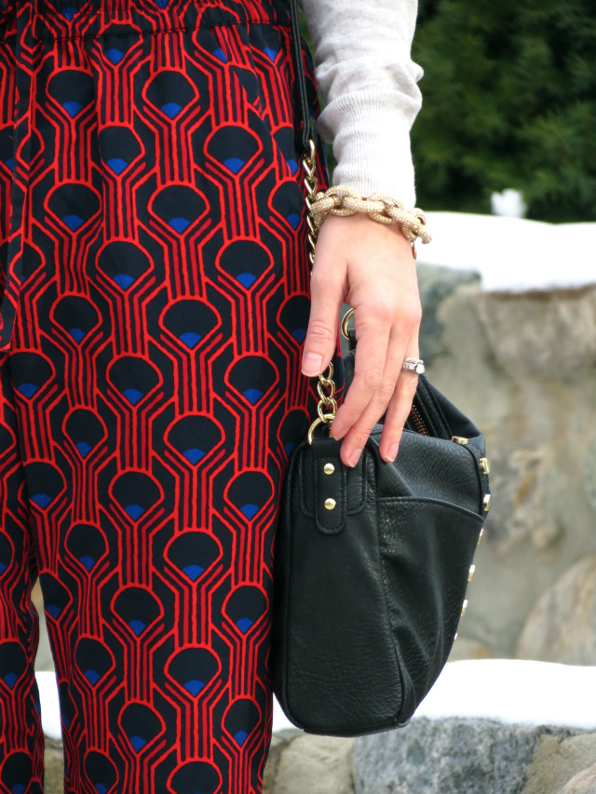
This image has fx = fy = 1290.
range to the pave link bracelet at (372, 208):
84.4 centimeters.
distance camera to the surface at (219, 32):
86.1 centimeters.
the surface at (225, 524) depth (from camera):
87.0 centimeters.
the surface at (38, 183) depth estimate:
85.8 centimeters.
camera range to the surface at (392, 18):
88.2 centimeters.
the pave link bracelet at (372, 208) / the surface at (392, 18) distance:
14.2 centimeters.
